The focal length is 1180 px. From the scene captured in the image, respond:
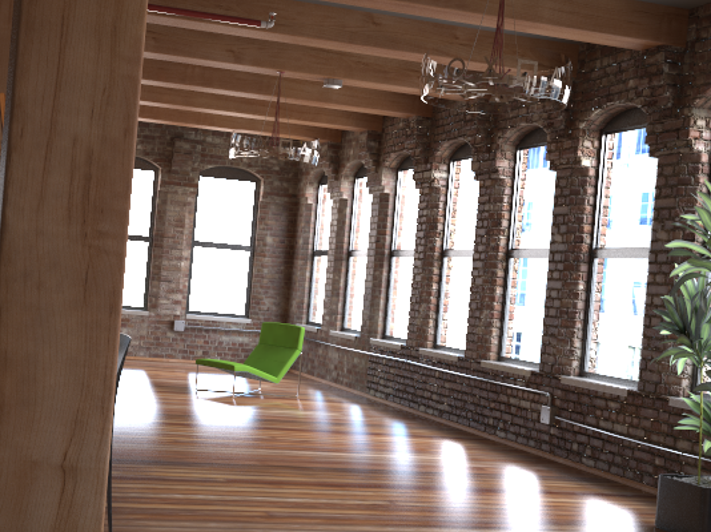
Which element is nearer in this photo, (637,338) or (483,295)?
(637,338)

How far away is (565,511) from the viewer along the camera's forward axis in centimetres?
727

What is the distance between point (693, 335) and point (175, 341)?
34.8ft

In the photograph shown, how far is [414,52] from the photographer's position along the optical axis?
9.32m

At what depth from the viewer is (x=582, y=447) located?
30.4 ft

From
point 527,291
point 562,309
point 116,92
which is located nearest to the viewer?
point 116,92

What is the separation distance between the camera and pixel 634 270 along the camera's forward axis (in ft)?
30.0

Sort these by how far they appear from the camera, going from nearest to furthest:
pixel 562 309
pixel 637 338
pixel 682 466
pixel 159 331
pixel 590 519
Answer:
pixel 590 519 < pixel 682 466 < pixel 637 338 < pixel 562 309 < pixel 159 331

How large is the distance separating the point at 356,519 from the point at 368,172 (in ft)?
26.8

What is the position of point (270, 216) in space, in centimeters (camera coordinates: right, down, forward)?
(-122, -72, 1699)

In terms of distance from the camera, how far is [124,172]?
2730mm

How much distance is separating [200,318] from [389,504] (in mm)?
10045

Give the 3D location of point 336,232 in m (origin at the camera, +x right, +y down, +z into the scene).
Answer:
(-0.25, -0.44, 15.33)

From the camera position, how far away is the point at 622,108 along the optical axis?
9375 millimetres

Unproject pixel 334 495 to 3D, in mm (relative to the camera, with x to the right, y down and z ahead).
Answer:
(-125, 1378, 7057)

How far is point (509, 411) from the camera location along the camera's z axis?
1044cm

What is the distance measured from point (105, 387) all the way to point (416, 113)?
10034 millimetres

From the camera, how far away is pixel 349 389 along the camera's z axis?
1430 cm

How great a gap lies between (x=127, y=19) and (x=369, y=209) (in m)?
12.1

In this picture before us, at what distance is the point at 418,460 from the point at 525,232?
289 cm

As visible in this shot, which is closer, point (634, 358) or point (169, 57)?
point (634, 358)

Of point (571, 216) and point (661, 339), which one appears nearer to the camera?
point (661, 339)

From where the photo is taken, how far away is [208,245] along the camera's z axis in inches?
662
